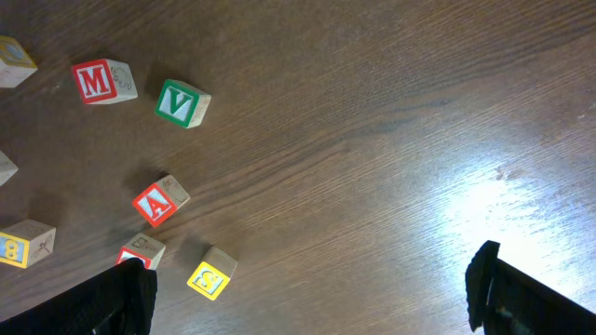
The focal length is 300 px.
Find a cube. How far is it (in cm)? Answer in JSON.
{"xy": [28, 237], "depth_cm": 27.6}
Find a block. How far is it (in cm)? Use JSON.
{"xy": [182, 102], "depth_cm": 23.9}
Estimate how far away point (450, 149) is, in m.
0.270
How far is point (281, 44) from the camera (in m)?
0.256
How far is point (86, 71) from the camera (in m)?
0.236
